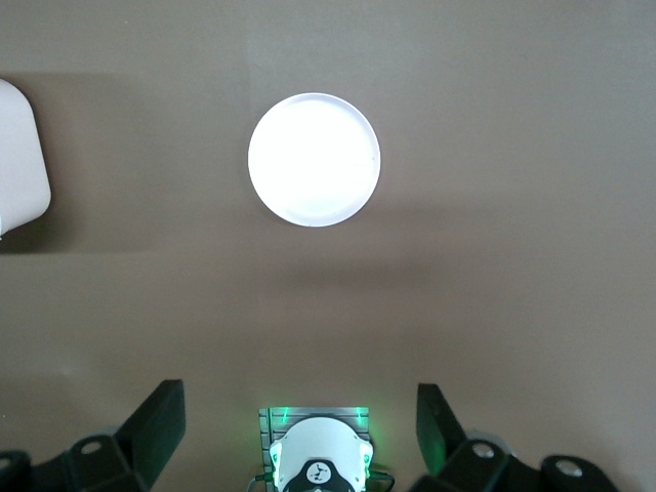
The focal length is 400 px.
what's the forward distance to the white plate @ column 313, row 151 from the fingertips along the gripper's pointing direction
42.4cm in the pointing direction.

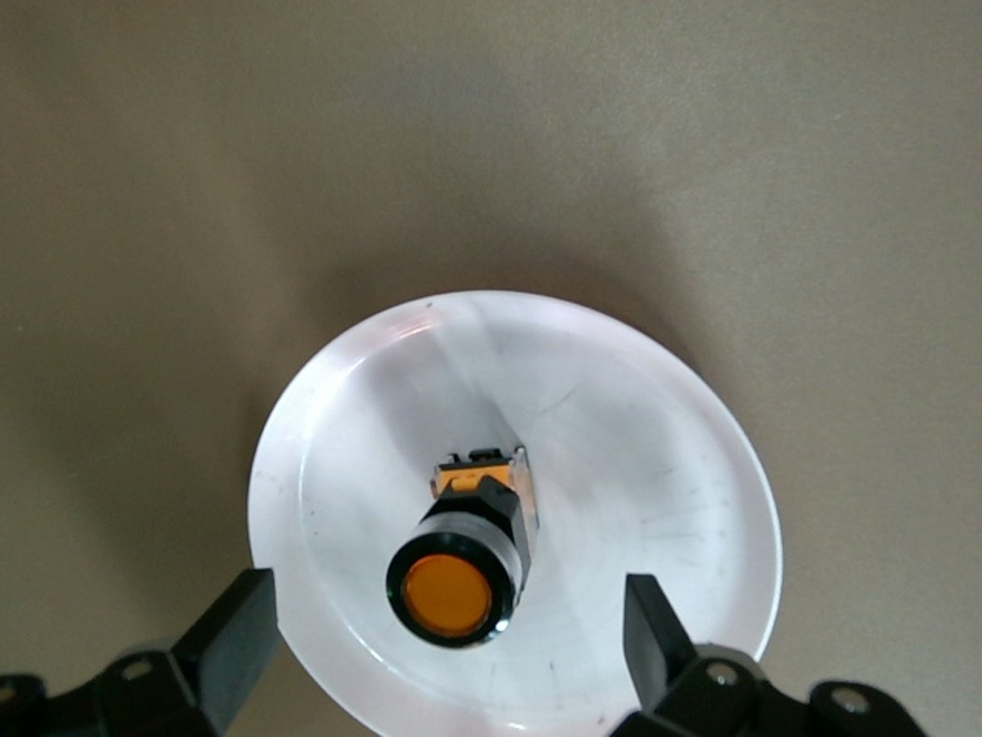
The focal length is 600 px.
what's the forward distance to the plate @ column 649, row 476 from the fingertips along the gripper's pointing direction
4.3cm in the pointing direction.

